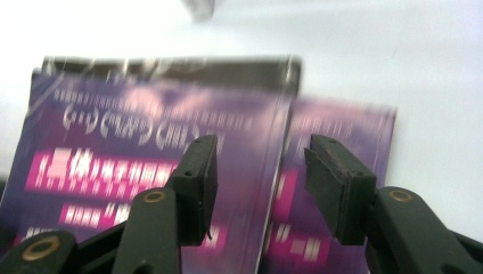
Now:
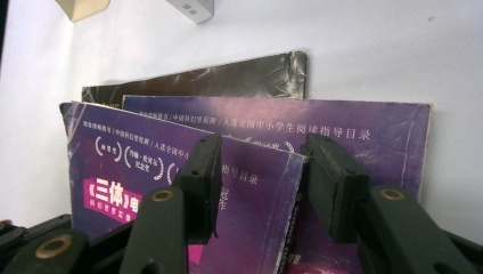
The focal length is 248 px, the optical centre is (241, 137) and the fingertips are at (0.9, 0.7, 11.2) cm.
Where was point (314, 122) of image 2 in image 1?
[307, 117]
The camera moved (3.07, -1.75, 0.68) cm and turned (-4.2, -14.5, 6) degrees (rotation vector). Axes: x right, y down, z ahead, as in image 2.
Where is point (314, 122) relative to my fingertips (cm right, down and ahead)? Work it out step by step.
Same point in image 1: (307, 117)
Lens distortion: small
With the camera's turn undone = (307, 117) rotated by (4.2, 14.5, -6) degrees = (378, 84)
Parallax in x = 378 - 314 = 64 px
Pixels from centre = 378 - 241 = 137 px
Depth = (focal length * move right - pixels from centre * move ahead) / parallax = (248 * 3.07 - 137 * 0.68) / 64 = (761.36 - 93.16) / 64 = 668.2 / 64 = 10.4 cm
Right of the camera = (x - centre x) * depth / focal length = (314 - 241) * 10.4 / 248 = 3.1 cm
Down from the camera = (y - centre y) * depth / focal length = (122 - 137) * 10.4 / 248 = -0.6 cm
Offset = (right, down, depth) - fingertips = (3.1, -0.6, 10.4) - (0.9, 0.7, 11.2) = (2.2, -1.3, -0.8) cm
Between the fingers? maybe
